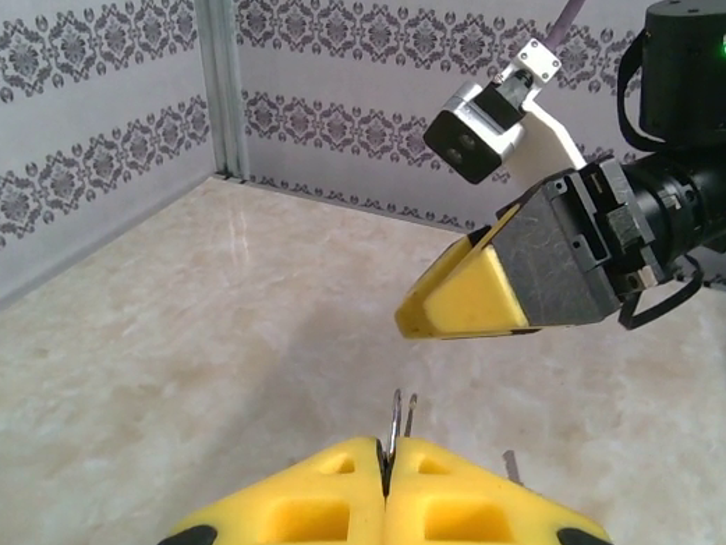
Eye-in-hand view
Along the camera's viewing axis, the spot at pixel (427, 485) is 2.9 in out.
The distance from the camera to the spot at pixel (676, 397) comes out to 17.9 in.
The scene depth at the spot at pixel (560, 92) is 25.0 in.
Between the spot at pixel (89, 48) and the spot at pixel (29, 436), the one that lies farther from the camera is the spot at pixel (89, 48).
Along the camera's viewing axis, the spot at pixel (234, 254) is 24.9 in out.
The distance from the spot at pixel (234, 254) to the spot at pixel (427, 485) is 22.9 in.
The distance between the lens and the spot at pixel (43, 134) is 22.9 in.
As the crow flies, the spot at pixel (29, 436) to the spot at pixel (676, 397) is 20.3 in.
